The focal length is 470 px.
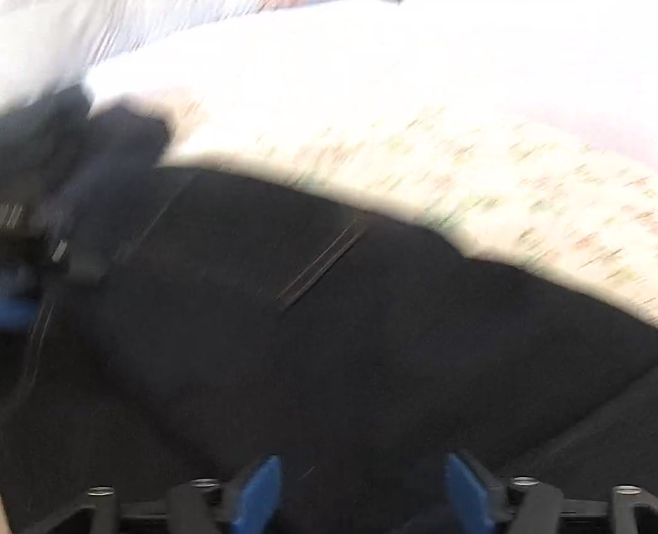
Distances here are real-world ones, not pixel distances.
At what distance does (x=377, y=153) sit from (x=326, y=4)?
3.284 ft

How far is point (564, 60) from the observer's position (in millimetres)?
925

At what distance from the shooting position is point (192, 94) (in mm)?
663

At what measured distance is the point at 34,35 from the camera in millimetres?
719

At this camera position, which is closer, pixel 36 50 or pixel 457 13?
pixel 36 50

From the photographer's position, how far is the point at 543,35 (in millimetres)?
1476

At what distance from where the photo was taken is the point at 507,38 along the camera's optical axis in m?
1.026

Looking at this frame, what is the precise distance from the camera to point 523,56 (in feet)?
2.917

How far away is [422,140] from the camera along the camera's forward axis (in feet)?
1.671

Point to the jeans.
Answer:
(363, 342)

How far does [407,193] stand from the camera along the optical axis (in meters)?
0.418

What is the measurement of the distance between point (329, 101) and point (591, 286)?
1.369ft

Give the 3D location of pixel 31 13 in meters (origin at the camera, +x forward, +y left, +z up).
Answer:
(0.697, 0.579, 0.524)

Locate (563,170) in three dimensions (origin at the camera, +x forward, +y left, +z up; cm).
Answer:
(47.1, -25.2, 11.5)

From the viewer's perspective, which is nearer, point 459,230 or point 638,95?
point 459,230

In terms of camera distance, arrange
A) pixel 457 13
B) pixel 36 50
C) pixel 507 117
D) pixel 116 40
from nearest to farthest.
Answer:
pixel 507 117, pixel 36 50, pixel 116 40, pixel 457 13

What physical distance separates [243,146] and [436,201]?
22.1 centimetres

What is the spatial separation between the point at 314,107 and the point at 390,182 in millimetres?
215
